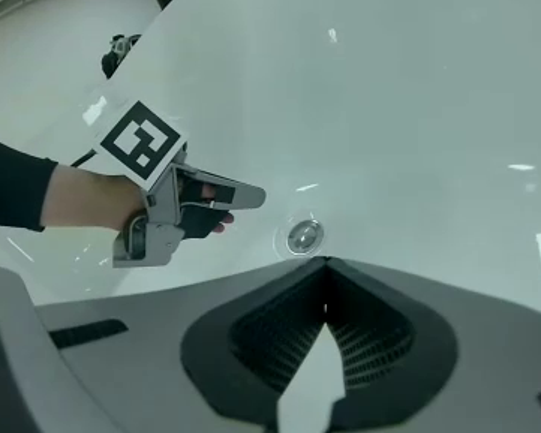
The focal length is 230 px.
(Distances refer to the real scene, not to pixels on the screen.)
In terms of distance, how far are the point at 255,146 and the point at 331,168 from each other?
0.176 metres

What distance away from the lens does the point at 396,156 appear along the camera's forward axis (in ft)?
1.082

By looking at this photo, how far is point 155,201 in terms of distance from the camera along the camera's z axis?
0.689 feet

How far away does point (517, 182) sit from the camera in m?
0.210

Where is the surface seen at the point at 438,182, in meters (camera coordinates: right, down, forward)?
(0.266, -0.042, 0.299)

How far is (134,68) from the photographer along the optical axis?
0.527 metres

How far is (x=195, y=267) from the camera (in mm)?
697

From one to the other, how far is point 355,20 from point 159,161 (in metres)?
0.297

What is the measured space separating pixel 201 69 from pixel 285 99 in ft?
0.667

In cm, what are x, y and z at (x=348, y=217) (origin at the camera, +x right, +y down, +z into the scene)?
(14.0, 0.7, 40.3)

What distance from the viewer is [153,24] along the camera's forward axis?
0.392m

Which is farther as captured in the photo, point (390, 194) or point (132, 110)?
point (390, 194)

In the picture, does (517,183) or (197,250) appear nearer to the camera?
(517,183)

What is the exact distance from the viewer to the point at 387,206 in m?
0.357

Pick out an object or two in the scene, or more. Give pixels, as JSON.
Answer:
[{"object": "stopper", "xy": [306, 237]}]

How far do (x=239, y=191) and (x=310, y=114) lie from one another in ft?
0.653

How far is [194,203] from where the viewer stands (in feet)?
0.827

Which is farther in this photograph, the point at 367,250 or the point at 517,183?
the point at 367,250
